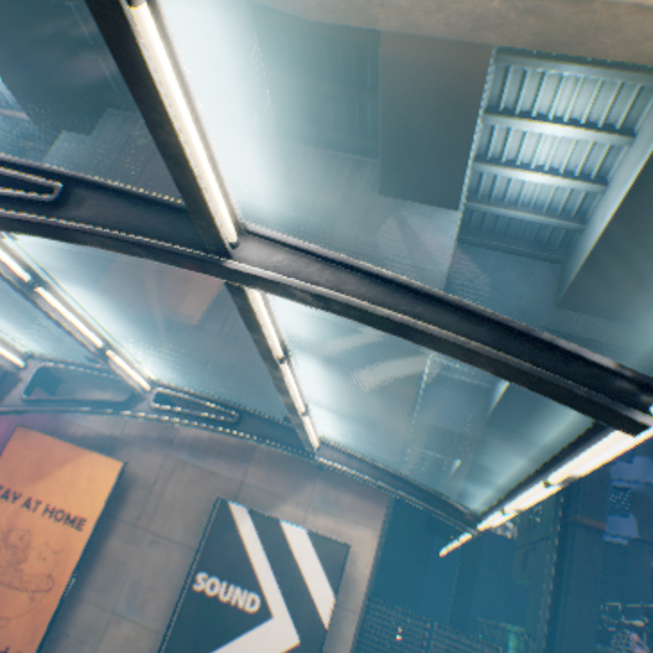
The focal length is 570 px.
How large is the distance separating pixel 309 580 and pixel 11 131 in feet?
62.6

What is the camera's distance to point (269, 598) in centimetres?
1078

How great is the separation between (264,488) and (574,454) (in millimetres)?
8098

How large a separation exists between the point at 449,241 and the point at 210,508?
8.32 m

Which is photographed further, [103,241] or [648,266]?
[648,266]

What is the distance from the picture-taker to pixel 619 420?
12.4 ft

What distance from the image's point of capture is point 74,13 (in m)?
14.5

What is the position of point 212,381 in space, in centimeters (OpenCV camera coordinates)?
(-266, 119, 1338)

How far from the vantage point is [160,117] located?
9.82 ft

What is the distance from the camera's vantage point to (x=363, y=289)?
166 inches

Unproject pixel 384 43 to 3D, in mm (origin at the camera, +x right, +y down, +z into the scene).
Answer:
(1113, -5475, 10572)

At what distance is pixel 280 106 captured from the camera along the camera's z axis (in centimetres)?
1535

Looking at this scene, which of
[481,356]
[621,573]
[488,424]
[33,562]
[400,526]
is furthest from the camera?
[400,526]

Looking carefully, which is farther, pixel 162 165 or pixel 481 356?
pixel 162 165

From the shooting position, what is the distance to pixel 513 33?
8.70 meters

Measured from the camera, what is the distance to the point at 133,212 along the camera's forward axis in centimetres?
466

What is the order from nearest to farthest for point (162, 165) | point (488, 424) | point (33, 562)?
point (33, 562)
point (162, 165)
point (488, 424)

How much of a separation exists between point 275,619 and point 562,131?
1163 cm

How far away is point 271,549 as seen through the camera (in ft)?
36.4

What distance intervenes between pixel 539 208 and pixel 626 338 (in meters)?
4.51

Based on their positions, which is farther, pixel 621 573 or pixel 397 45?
pixel 621 573

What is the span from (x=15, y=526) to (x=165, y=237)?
31.9 ft

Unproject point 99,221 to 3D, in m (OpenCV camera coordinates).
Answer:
(-1.90, -0.89, 4.65)
